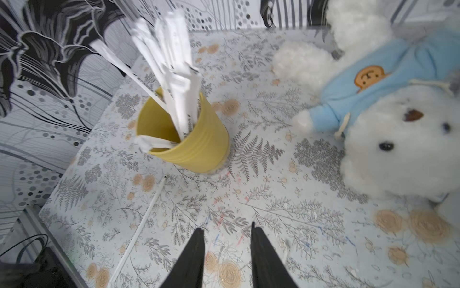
Does a rightward nudge carry the blue shirt at pixel column 338, row 102 away from the centre or toward the centre of the image?
(A) away from the centre (B) toward the centre
Answer:
(A) away from the centre
If the camera had to face away from the blue shirt at pixel column 338, row 102, which way would it rotate, left or right?
(A) right (B) left
Answer:
(B) left
